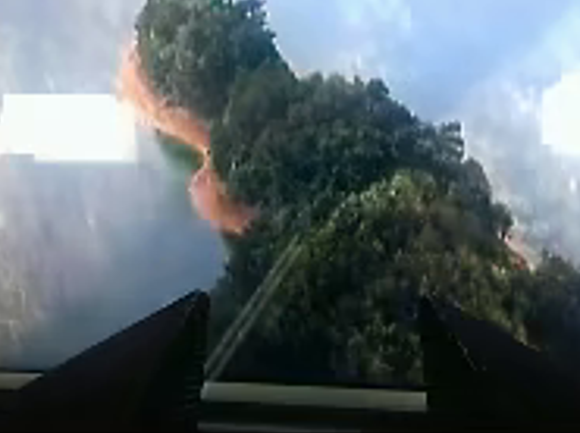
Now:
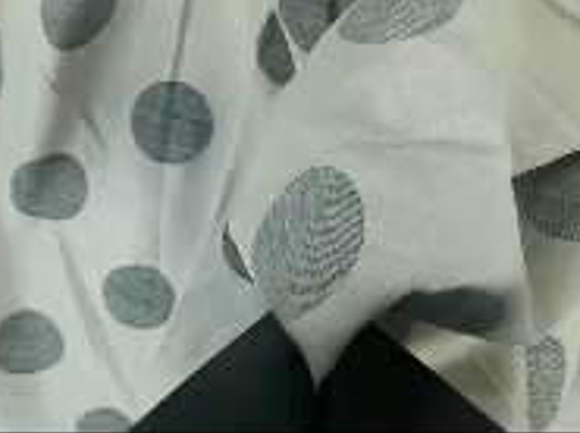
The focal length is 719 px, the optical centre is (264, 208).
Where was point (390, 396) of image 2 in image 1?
on the gripper
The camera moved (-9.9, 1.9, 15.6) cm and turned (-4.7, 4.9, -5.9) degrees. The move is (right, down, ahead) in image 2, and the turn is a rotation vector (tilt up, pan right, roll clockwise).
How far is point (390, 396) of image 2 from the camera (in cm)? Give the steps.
In image 1: it moves with the camera, so can't triangulate
Depth by eye ≈ 11.5 cm
